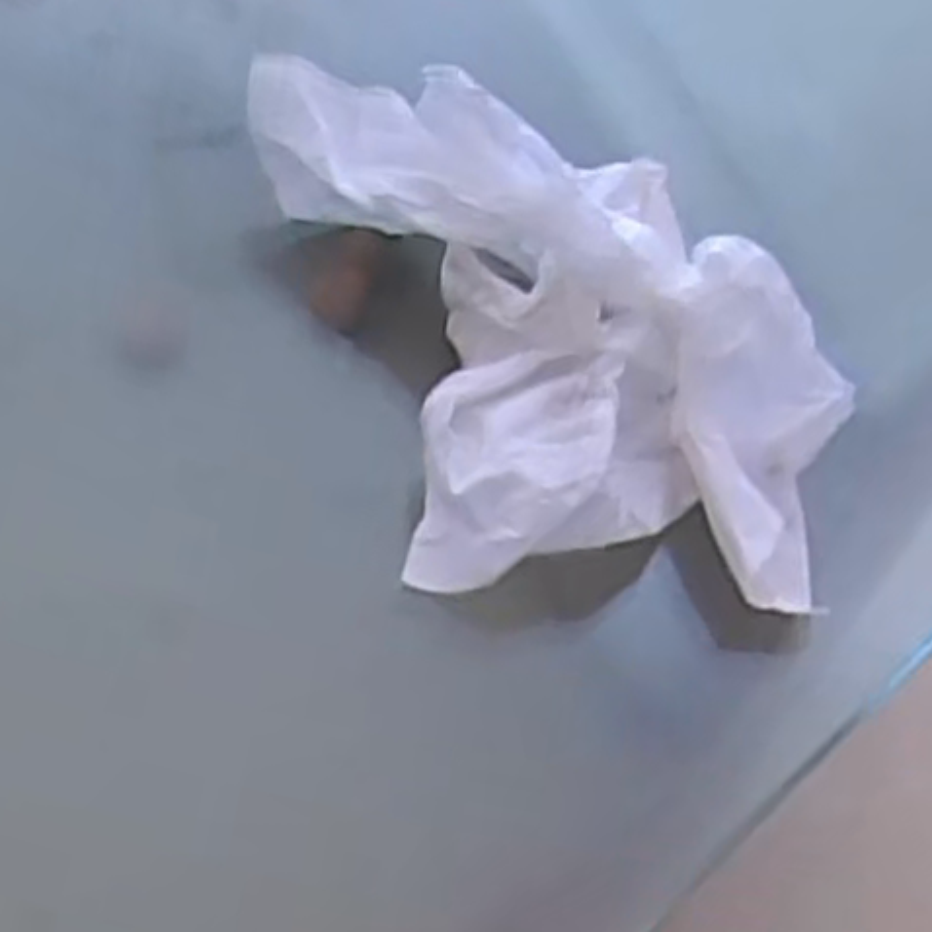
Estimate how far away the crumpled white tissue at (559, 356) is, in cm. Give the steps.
Opposite edges: (255, 60), (810, 611)
Actual size ≈ 26.5 cm
Size in the image = sqrt((810 - 255)^2 + (611 - 60)^2) = 782 px
Focal length ≈ 1400 px
Distance from the camera = focal length * actual size / size in the image = 1400 * 26.5 / 782 = 47.4 cm
